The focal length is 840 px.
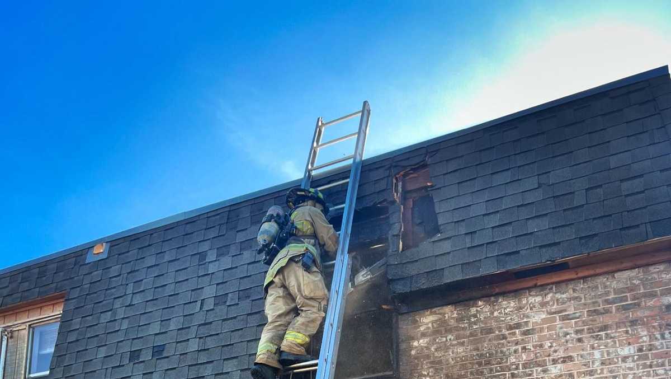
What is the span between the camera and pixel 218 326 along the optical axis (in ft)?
27.2

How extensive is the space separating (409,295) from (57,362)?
4.34 m

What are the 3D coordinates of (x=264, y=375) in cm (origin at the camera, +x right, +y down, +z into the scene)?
(-57, 148, 671)

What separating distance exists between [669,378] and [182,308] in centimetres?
482

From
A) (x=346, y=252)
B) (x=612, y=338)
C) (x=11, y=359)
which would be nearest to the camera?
(x=612, y=338)

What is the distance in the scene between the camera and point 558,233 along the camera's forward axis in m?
6.73

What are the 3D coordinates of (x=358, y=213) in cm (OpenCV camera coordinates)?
(22, 23, 816)

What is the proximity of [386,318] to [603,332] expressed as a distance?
6.30 ft

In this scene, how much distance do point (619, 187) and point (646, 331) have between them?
1.16 m

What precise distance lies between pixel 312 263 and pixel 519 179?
6.29 ft

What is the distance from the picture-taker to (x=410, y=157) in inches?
320

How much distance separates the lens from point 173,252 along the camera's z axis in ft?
30.3

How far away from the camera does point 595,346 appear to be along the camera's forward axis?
6234 mm

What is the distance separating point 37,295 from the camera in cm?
1006

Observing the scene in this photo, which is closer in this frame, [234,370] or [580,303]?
[580,303]

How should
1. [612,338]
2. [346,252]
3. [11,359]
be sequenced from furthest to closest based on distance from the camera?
[11,359]
[346,252]
[612,338]

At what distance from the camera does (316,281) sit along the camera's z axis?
284 inches

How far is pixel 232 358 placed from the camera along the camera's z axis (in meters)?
7.96

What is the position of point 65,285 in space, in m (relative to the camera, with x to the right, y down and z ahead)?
(-3.18, 1.13, 9.93)

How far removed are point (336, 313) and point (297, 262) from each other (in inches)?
27.3

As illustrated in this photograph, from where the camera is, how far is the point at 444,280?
23.2 feet

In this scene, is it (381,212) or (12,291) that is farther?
(12,291)

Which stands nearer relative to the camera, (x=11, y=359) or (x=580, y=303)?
(x=580, y=303)
